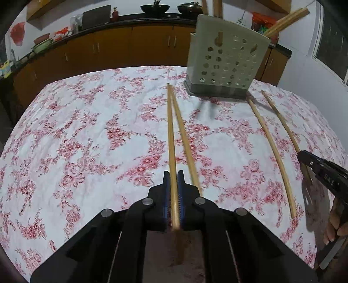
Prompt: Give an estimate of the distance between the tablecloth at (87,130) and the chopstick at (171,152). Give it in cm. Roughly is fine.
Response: 13 cm

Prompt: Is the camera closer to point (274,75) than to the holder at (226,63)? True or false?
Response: false

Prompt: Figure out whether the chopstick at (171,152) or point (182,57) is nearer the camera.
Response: the chopstick at (171,152)

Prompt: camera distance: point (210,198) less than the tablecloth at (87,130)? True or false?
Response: true

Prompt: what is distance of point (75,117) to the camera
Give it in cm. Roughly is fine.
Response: 18 cm

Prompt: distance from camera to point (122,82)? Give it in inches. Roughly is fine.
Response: 10 in

